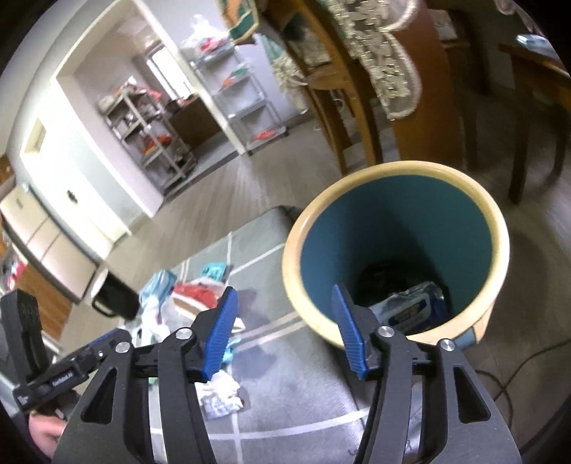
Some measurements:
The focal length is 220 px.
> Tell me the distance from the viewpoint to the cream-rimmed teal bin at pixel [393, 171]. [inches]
11.0 in
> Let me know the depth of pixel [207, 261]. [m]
0.403 m
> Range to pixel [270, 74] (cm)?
130.4 cm
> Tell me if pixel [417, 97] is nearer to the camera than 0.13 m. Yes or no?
No
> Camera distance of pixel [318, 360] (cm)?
18.8 cm
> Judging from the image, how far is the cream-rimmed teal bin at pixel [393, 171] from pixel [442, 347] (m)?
0.273 m
